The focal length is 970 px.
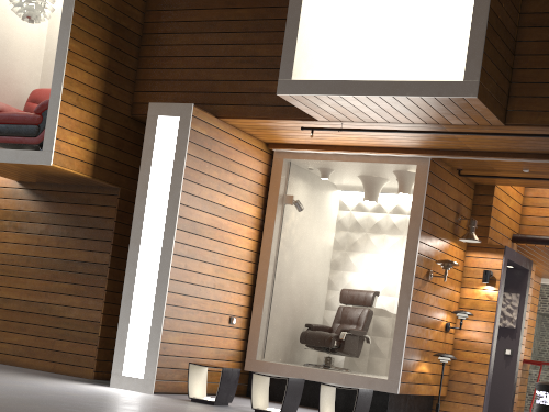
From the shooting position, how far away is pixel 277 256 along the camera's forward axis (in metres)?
11.9

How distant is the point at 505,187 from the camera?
1280 cm

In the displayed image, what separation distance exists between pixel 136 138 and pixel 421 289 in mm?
3743

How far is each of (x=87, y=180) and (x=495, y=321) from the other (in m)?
5.23

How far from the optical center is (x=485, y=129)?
31.5 ft

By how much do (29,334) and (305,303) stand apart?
137 inches

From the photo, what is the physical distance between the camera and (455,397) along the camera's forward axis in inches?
476

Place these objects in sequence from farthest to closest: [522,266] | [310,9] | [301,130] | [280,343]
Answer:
[522,266], [280,343], [301,130], [310,9]

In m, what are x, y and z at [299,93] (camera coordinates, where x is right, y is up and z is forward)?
(0.24, 1.05, 9.42)

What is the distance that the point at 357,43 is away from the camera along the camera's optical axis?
35.1 ft

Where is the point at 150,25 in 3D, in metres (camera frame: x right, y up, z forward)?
(-1.40, 2.03, 11.63)

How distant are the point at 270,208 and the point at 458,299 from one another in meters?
2.68

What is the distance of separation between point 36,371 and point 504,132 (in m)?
5.89

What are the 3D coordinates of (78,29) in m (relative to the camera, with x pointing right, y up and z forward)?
(-2.05, 1.83, 10.74)

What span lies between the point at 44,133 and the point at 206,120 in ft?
5.69

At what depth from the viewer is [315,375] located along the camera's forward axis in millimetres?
11194

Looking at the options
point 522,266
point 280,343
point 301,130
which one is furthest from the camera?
point 522,266

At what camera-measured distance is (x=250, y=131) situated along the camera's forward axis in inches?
448

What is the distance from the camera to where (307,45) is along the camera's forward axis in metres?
9.74

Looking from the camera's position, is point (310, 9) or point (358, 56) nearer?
point (310, 9)

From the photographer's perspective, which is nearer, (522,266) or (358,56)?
(358,56)

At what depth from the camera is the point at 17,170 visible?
37.0 feet
